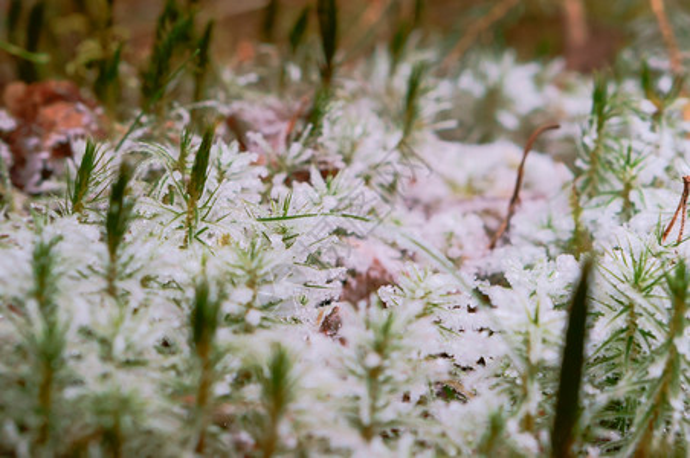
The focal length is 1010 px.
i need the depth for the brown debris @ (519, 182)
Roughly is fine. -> 0.28 metres from the camera.
